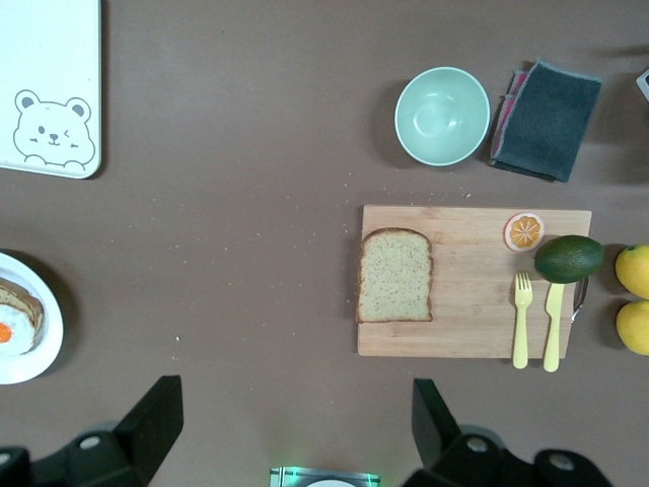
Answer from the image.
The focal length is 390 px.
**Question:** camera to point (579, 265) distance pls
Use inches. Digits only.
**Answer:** 20.2

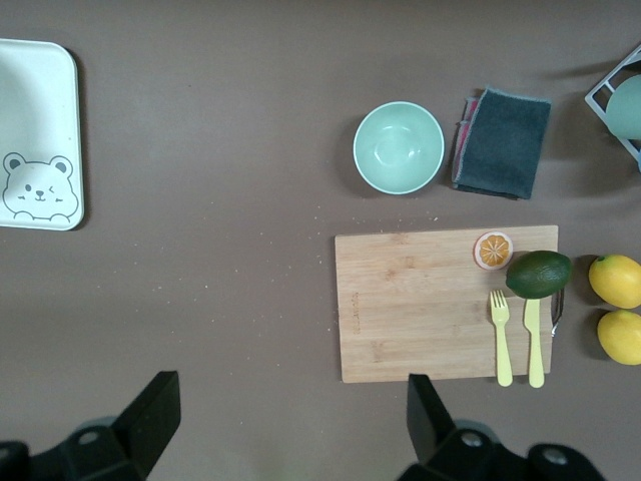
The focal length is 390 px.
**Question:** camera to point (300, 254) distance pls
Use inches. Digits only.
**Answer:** 23.4

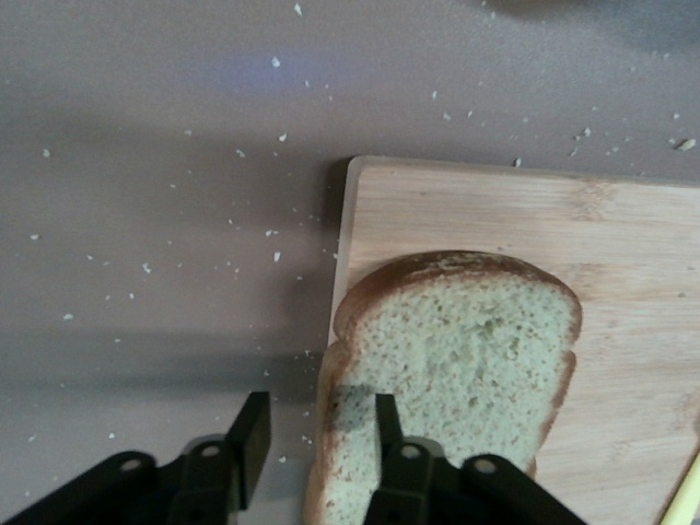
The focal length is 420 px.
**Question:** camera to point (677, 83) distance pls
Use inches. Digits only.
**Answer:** 6.8

